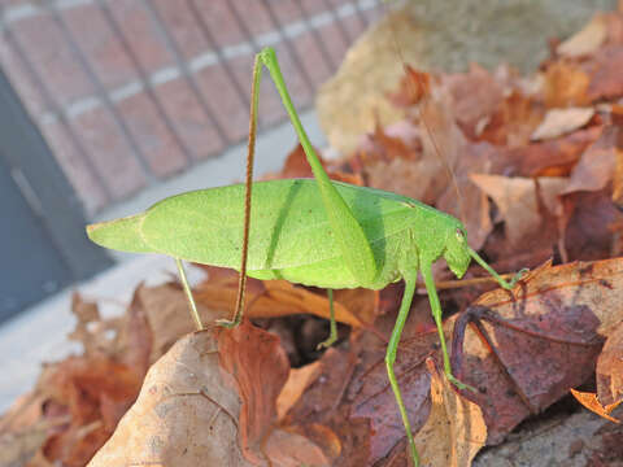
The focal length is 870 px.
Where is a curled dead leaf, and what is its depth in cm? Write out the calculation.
Pixel: (562, 122)
Edges: (531, 136), (593, 109)
Apparent size = sqrt((593 - 531)^2 + (136 - 109)^2) = 68 px
Physical size: about 1.5 cm
Distance = focal length * physical size / apparent size = 870 * 1.5 / 68 = 19.2 cm
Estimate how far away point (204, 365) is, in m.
0.12
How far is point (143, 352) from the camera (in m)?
0.17
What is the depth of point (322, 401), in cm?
14.2
